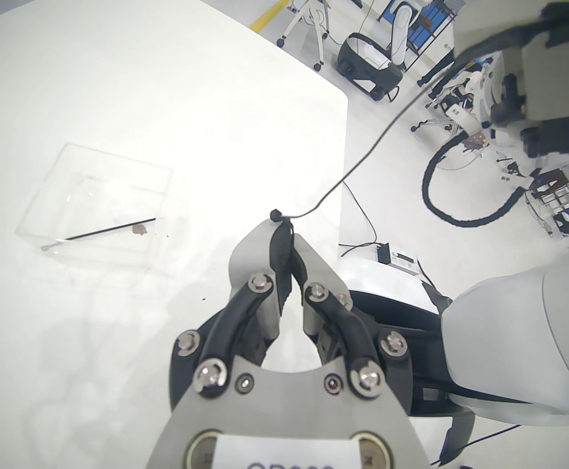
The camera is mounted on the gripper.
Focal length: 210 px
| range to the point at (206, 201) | 26.0 cm |
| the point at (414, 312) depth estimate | 65.3 cm |
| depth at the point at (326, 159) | 40.7 cm |
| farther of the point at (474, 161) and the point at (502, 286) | the point at (474, 161) |
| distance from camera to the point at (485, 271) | 188.2 cm |
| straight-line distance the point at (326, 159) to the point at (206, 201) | 24.9 cm |
